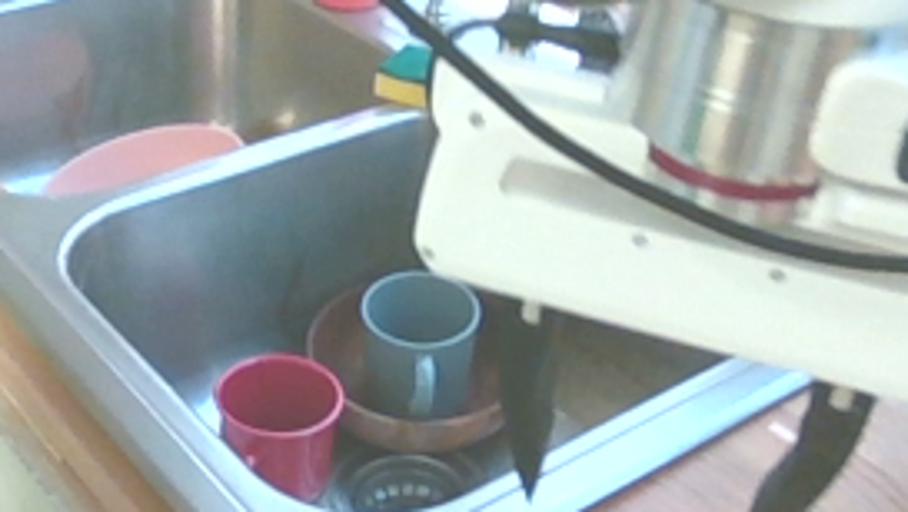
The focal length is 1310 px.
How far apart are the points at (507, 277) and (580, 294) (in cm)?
2.6
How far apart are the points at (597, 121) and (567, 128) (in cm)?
1.0
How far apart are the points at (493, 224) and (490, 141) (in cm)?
3.0
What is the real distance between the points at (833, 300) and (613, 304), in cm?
6.9
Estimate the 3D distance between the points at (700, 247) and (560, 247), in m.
0.045
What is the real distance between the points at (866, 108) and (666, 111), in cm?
5.4
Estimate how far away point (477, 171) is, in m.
0.434
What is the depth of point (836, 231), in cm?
40.3
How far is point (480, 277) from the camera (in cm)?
45.5
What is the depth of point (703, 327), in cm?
43.4
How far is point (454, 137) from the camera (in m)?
0.432
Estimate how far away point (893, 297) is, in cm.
40.5
